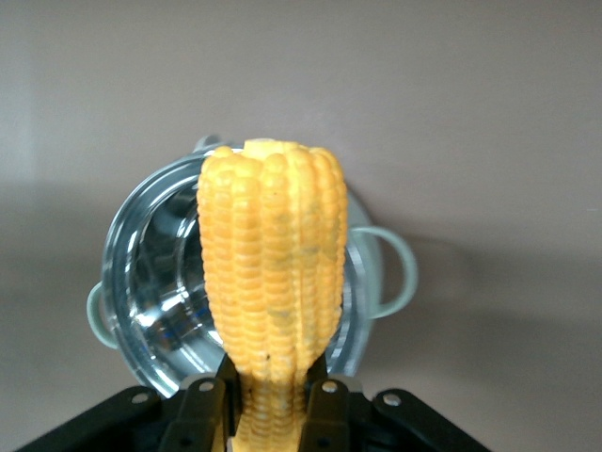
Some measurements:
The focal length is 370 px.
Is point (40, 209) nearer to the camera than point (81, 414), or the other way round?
point (81, 414)
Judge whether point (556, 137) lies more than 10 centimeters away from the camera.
yes
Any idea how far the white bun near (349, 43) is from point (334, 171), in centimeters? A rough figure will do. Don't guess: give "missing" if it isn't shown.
missing
